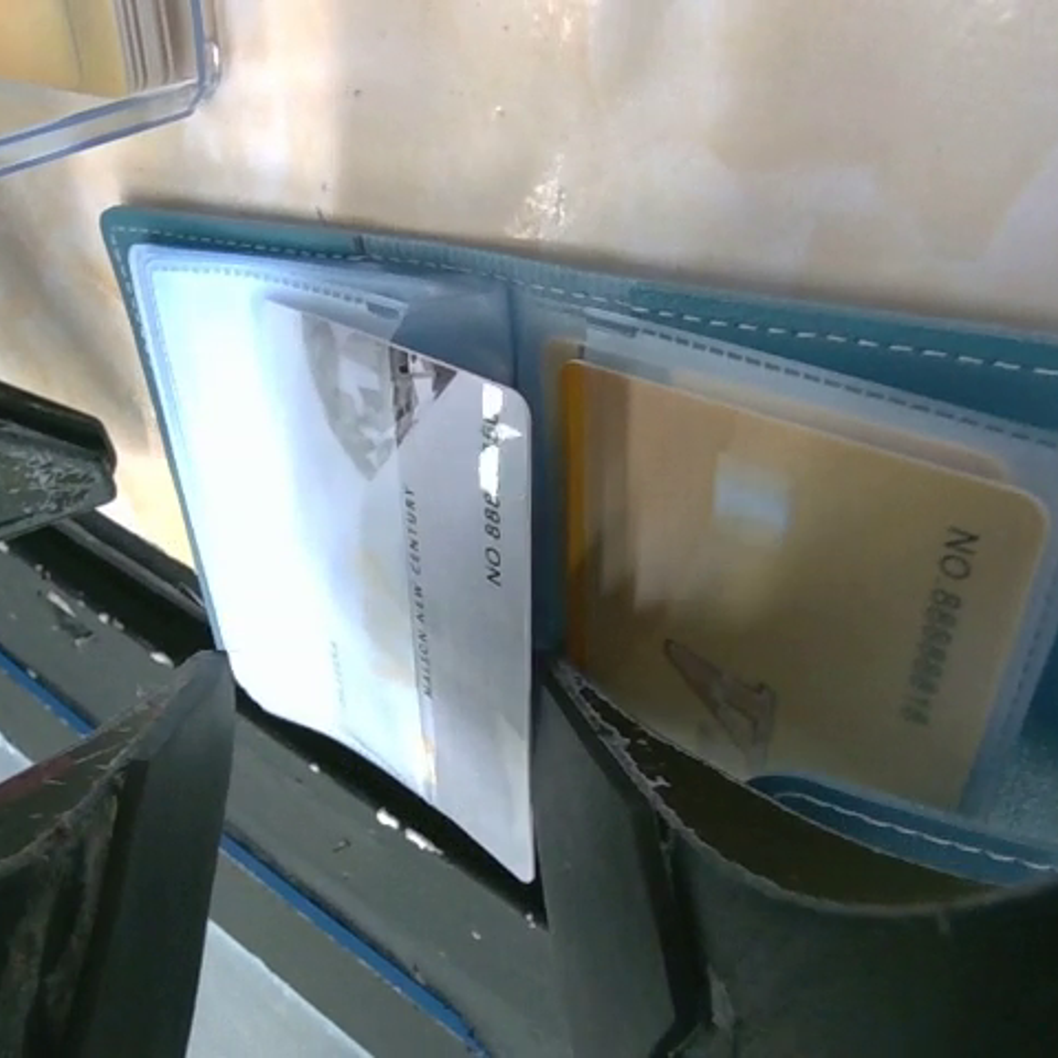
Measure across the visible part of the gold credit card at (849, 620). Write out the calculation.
Real span ≈ 5.5 cm
Edges: (567, 540), (1008, 665)
Apparent span = sqrt((1008 - 567)^2 + (665 - 540)^2) = 458 px
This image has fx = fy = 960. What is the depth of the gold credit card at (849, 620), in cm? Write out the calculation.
Distance from the camera = focal length * real span / apparent span = 960 * 5.5 / 458 = 11.5 cm
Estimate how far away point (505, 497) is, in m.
0.126
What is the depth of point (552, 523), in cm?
13.5
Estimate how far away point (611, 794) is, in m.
0.090
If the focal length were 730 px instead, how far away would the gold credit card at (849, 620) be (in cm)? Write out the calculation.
Distance from the camera = focal length * real span / apparent span = 730 * 5.5 / 458 = 8.8 cm
